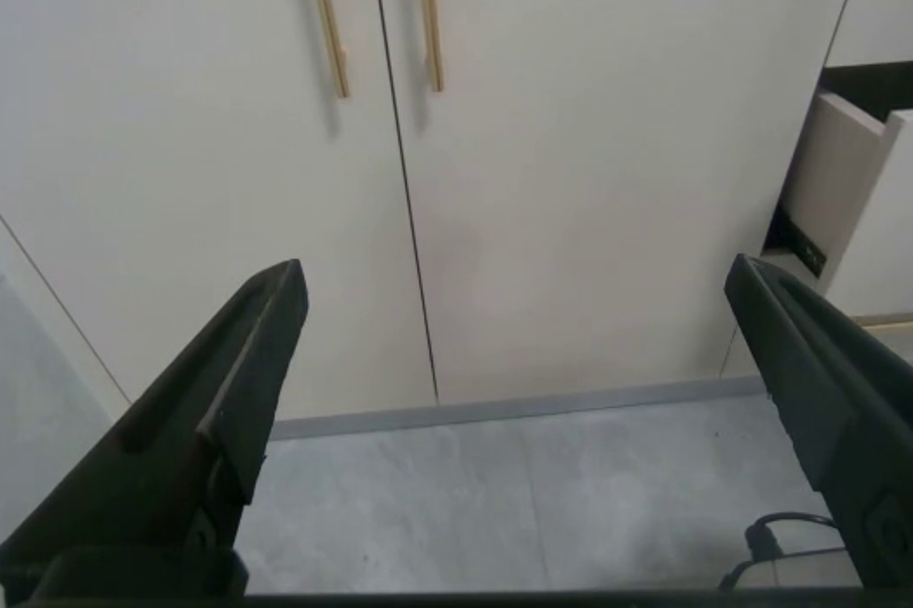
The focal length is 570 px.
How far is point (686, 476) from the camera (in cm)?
80.6
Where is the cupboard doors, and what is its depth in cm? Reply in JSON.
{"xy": [498, 174], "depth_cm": 57.4}
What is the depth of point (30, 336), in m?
0.62
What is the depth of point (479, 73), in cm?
50.8
